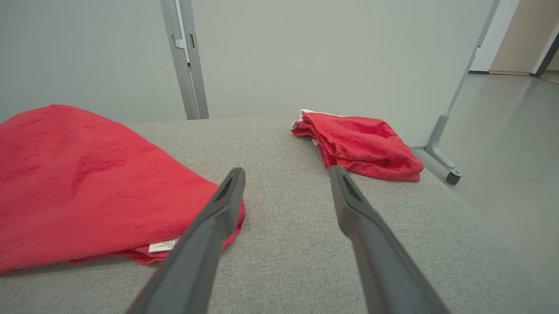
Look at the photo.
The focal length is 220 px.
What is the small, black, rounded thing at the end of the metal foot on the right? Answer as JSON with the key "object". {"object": "caster wheel"}
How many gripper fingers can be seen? Two
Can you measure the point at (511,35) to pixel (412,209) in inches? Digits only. 145.0
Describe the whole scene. Red fabric items lie on a grey, textured surface, one on the left and a folded one towards the back right. A pale partition with metal framing stands behind them, and a smooth floor is visible on the right. Dark gripper fingers reach in from the bottom.
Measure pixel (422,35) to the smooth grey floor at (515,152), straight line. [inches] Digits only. 40.0
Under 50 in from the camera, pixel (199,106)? Yes
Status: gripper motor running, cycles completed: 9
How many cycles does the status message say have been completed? The status message says 9 cycles have been completed.
